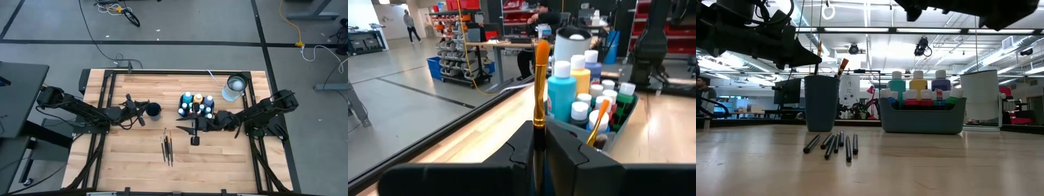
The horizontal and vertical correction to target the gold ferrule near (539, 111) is 0.1 centimetres to the left and 1.5 centimetres up.
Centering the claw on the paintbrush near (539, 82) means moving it 0.1 centimetres to the left and 3.1 centimetres up.
